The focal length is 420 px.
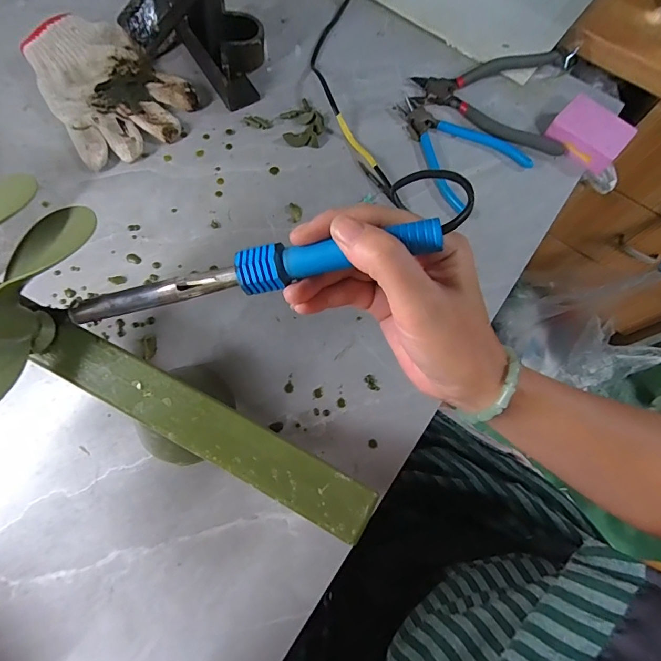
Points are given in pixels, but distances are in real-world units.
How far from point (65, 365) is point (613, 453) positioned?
350 millimetres

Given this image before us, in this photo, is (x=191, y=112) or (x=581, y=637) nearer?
(x=581, y=637)

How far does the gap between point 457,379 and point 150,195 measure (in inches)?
13.84

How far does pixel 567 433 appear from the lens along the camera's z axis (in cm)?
25.4

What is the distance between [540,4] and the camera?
1.739 feet

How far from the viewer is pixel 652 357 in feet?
2.762

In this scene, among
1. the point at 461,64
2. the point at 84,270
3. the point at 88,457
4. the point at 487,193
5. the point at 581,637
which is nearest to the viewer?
the point at 581,637

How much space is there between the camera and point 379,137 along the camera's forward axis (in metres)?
0.458

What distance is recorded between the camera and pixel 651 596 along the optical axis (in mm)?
226

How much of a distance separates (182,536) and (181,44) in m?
0.525

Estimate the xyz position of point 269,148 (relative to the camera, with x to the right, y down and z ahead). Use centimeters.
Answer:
(-6.4, -19.1, 44.1)

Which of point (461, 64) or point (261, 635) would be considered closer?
point (261, 635)

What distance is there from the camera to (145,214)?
41.0cm

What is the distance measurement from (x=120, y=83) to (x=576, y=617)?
23.81 inches

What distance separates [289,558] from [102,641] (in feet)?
0.461

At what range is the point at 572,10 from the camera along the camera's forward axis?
524 mm

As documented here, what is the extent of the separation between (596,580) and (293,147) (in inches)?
17.30

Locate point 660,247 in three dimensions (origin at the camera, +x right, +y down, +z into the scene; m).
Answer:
(0.551, -0.139, 0.700)

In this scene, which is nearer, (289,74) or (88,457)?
(88,457)

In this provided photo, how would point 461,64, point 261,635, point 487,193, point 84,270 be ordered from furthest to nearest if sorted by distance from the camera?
1. point 461,64
2. point 487,193
3. point 84,270
4. point 261,635

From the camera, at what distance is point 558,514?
42.6 cm

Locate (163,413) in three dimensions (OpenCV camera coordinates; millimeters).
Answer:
(-103, 52, 259)

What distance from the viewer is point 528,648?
24.5cm
